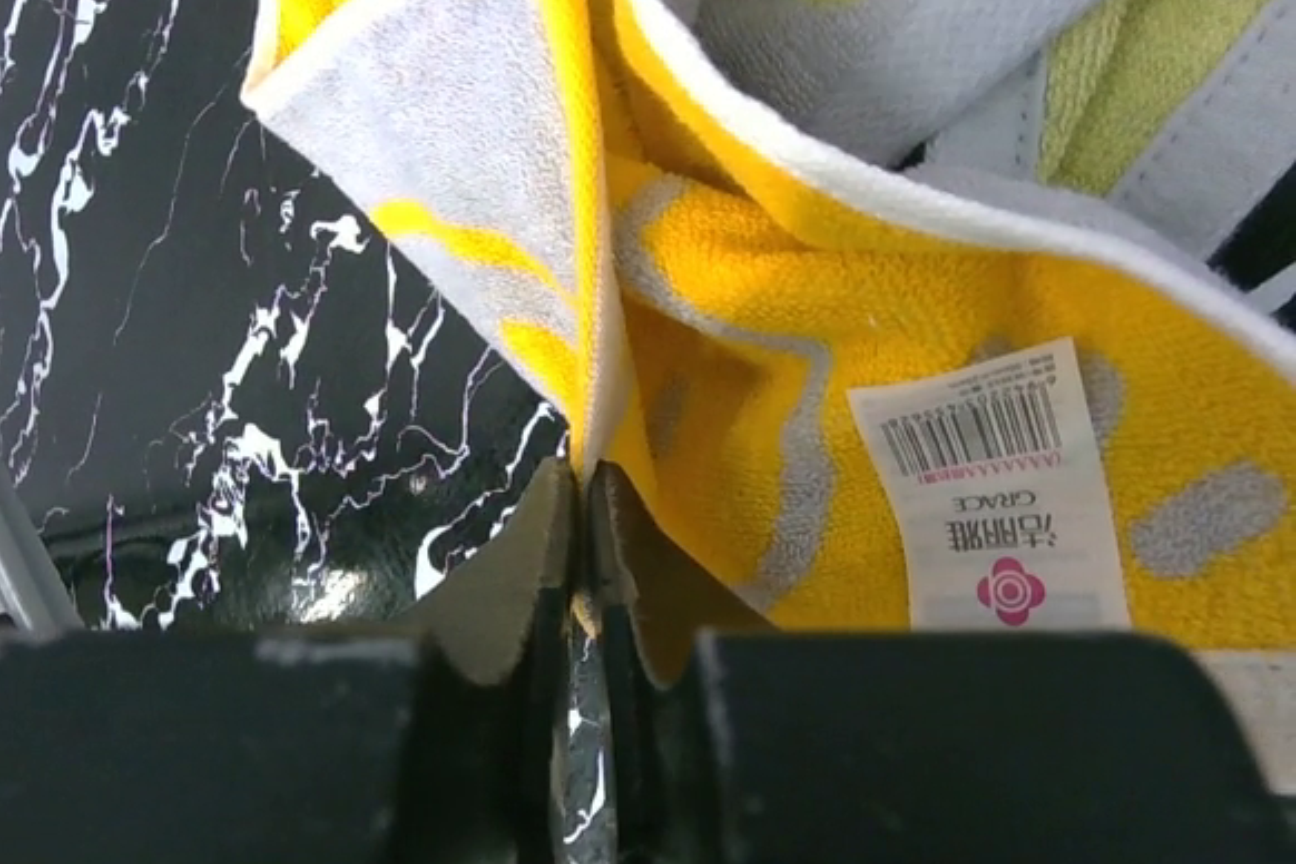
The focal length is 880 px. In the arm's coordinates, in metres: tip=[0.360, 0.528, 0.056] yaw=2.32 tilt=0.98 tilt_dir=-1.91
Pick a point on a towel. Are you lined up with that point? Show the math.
Towel: pixel (551, 148)
Spot straight below the gripper: (694, 449)
Error right in the image ≈ -0.002 m
Error up in the image ≈ 0.055 m
Image right, in the arm's axes = (cos(yaw), sin(yaw)) = (cos(2.32), sin(2.32)) = (-0.681, 0.732)
Image up, in the arm's axes = (-sin(yaw), cos(yaw)) = (-0.732, -0.681)
Move = error right × image right + error up × image up = -0.002 × (-0.681, 0.732) + 0.055 × (-0.732, -0.681) = (-0.039, -0.039) m
Target = tip + move = (0.360, 0.528) + (-0.039, -0.039) = (0.321, 0.489) m
Distance to move = √((-0.039)² + (-0.039)²) = 0.055 m
Lined up (within 0.02 m)? 0.055 ≥ 0.02, so no
